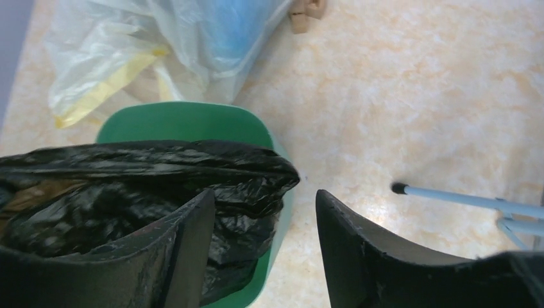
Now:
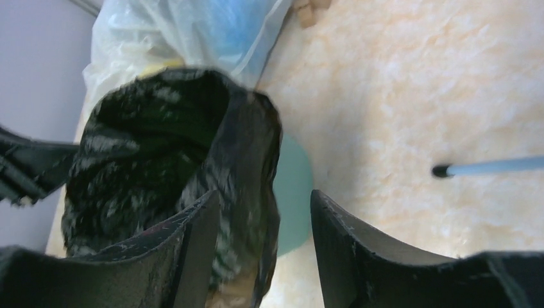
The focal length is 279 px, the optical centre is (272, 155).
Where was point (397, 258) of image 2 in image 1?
on the gripper
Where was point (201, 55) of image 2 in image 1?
[197, 53]
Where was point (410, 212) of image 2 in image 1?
[370, 217]
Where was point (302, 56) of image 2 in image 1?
[291, 61]
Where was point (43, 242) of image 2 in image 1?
out of view
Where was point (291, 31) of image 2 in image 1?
[282, 32]
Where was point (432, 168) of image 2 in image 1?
[391, 184]
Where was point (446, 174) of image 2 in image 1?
[403, 193]
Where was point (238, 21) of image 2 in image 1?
[242, 26]
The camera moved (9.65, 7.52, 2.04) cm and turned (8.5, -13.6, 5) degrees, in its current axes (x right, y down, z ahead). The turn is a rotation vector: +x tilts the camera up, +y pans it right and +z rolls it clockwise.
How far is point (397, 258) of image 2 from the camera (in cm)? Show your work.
Same point in image 1: it moves with the camera, so can't triangulate
Depth by eye: about 6.4 cm
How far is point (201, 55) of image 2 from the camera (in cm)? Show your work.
Same point in image 1: (197, 53)
Lens distortion: small
With the camera's turn undone = (197, 53) rotated by (-8.5, 13.6, -5) degrees = (260, 104)
Disparity in x = 260 - 201 = 59 px
Pixels from centre = 260 - 272 = -12 px
Depth = (focal length * move right - pixels from centre * move ahead) / disparity = (279 * 9.65 - (-12) * 2.04) / 59 = (2692.35 - (-24.48)) / 59 = 2716.83 / 59 = 46.0 cm
